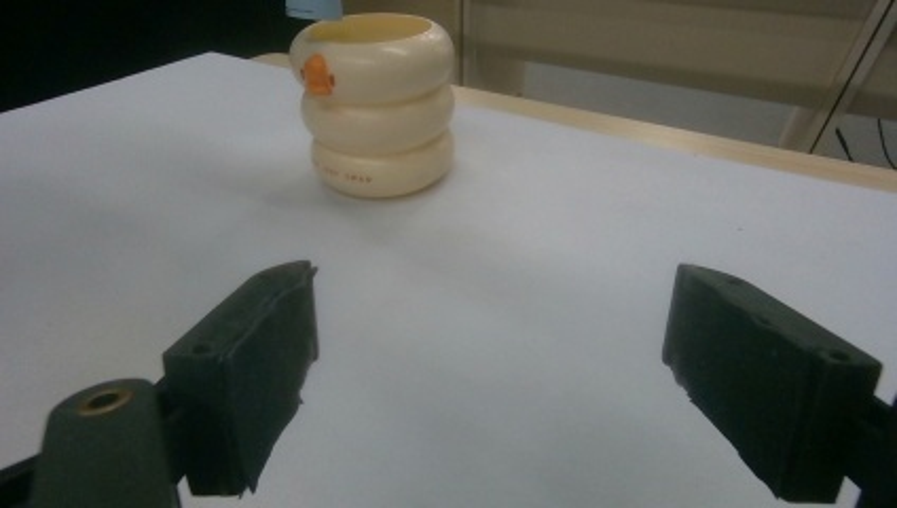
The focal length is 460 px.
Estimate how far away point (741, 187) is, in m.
0.326
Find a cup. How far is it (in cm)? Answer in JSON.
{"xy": [371, 60], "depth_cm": 25.6}
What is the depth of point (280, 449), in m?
0.177
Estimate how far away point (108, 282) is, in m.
0.252
